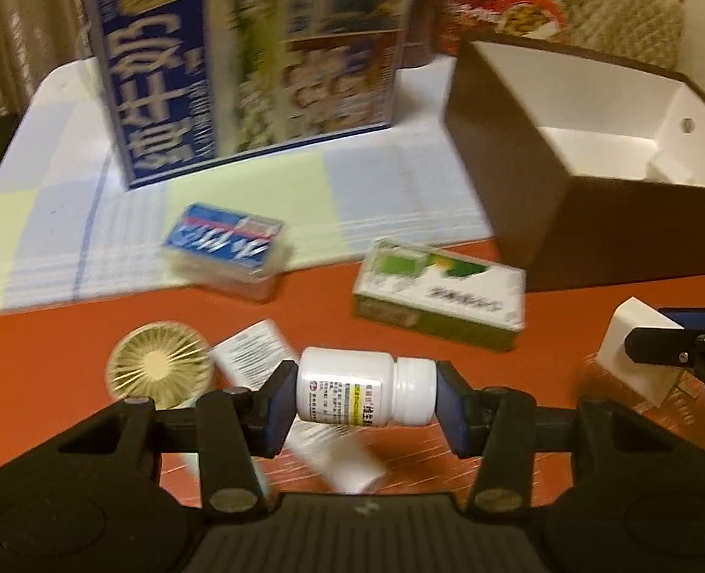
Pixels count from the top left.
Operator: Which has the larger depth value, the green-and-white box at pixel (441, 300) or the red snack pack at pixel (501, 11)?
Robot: The red snack pack
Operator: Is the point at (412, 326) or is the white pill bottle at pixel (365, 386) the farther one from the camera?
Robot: The point at (412, 326)
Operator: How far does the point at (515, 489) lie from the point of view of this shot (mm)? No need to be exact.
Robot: 64 mm
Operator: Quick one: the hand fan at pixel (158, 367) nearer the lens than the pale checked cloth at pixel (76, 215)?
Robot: Yes
